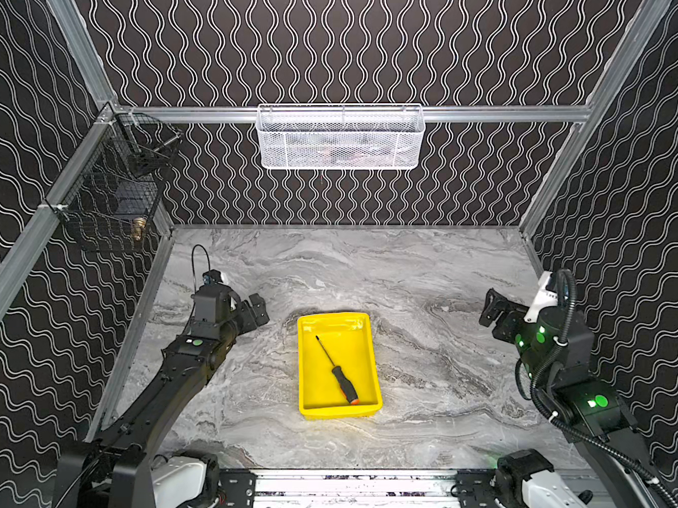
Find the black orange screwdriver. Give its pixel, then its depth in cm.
(346, 388), 87.6 cm
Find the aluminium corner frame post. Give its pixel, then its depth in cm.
(561, 171), 106.7 cm
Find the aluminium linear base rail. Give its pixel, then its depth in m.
(278, 495), 0.768 m
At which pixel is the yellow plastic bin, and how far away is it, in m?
(348, 339), 0.965 m
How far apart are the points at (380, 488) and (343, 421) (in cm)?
15.0
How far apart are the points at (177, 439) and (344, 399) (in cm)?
37.6
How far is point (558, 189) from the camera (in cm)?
111.1
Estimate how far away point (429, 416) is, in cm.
85.7
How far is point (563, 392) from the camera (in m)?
0.507
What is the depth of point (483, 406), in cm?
87.2
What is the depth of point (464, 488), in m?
0.758
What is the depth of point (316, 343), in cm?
96.2
